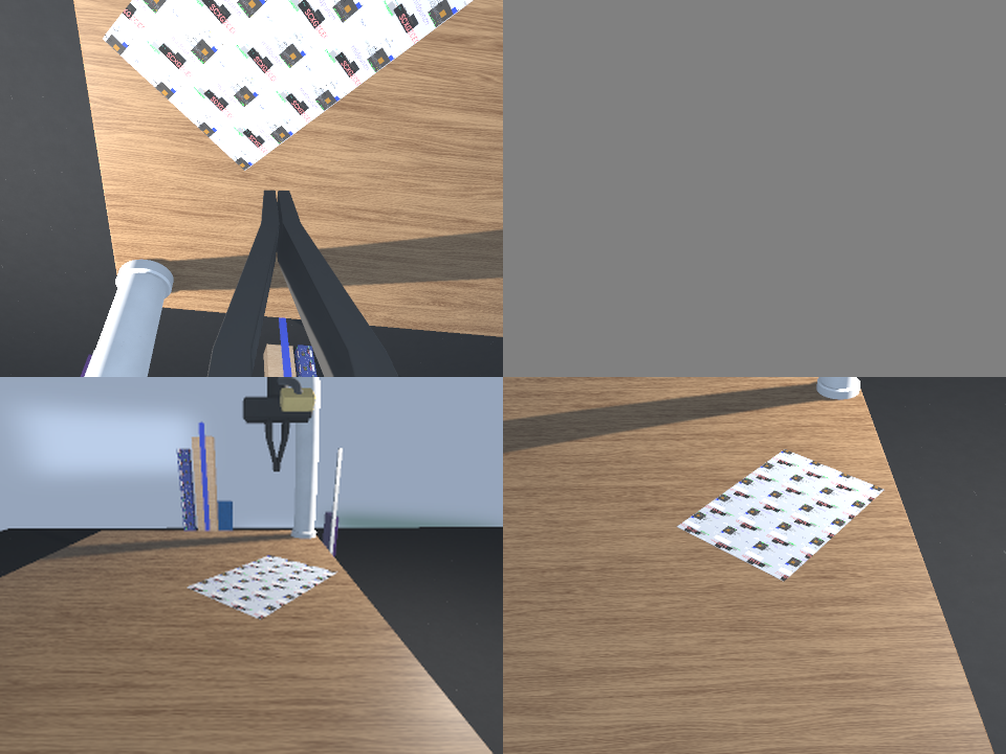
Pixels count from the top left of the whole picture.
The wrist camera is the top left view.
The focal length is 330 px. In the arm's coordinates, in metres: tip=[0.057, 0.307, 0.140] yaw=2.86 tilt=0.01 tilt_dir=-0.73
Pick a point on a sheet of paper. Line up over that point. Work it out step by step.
Sheet of paper: at (267, 59)
Going straight down, the gripper lands at: (258, 58)
Error right in the picture ≈ 0.009 m
Error up in the picture ≈ -0.001 m
Picture right, in the arm's axes = (cos(yaw), sin(yaw)) = (cos(2.86), sin(2.86)) = (-0.961, 0.278)
Picture up, in the arm's axes = (-sin(yaw), cos(yaw)) = (-0.278, -0.961)
Move = error right × picture right + error up × picture up = 0.009 × (-0.961, 0.278) + (-0.001) × (-0.278, -0.961) = (-0.008, 0.003) m
Goal = tip + move = (0.057, 0.307) + (-0.008, 0.003) = (0.049, 0.310) m
Length of the move = √((-0.008)² + 0.003²) = 0.009 m
Lined up before moving (within 0.02 m)? 0.009 < 0.02, so yes
